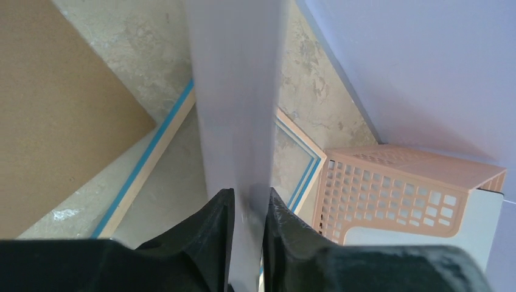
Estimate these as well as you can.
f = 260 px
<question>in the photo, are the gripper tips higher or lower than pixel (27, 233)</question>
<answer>Higher.</answer>
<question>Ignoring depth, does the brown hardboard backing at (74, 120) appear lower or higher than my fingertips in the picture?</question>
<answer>Higher.</answer>
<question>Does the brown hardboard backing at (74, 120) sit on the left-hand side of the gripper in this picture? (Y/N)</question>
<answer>Y.</answer>
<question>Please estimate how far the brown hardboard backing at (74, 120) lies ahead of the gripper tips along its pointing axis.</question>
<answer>~5.4 inches.</answer>
